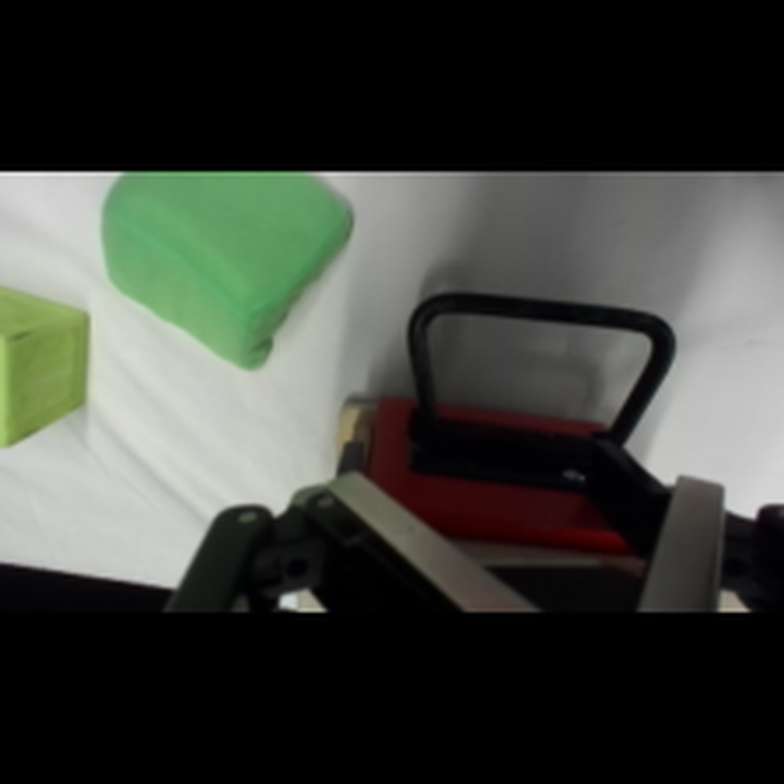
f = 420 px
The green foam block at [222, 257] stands 1.9 inches high.
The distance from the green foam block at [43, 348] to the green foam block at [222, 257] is 4.2 inches.
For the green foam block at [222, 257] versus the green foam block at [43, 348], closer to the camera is the green foam block at [222, 257].
